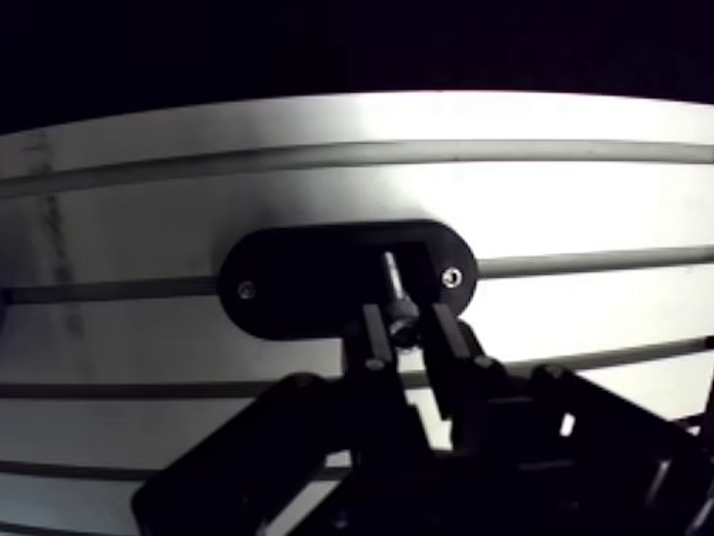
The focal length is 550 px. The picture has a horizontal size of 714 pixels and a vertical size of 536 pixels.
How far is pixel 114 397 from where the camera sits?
23.7cm

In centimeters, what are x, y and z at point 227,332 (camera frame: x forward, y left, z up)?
(22.8, 5.5, -2.8)

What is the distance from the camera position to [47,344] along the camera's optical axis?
0.733ft

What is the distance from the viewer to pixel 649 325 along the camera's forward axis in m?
0.245

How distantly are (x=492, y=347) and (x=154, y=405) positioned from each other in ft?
0.516

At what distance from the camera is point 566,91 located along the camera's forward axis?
0.694 feet

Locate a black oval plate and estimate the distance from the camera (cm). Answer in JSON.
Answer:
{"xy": [305, 278], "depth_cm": 21.3}

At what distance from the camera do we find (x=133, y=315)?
0.223 m

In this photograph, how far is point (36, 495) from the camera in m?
0.249

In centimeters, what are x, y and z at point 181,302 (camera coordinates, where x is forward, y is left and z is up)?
(22.3, 7.4, -1.5)

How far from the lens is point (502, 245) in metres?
0.226

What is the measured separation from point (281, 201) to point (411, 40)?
3.26 inches

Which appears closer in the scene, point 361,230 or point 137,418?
point 361,230

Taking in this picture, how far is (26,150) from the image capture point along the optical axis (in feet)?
0.648

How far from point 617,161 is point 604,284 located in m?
0.056

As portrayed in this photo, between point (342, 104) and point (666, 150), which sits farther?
point (666, 150)

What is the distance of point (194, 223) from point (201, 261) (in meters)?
0.016
